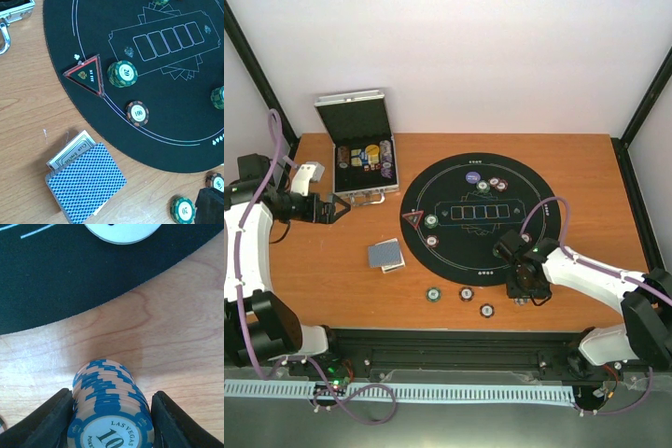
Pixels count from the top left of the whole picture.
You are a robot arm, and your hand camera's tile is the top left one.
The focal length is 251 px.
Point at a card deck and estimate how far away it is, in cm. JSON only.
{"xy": [86, 183], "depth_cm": 29.6}
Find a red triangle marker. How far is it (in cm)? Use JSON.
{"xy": [85, 75], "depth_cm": 36.7}
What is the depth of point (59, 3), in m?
0.385
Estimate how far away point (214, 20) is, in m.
0.534
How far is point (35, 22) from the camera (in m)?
0.364
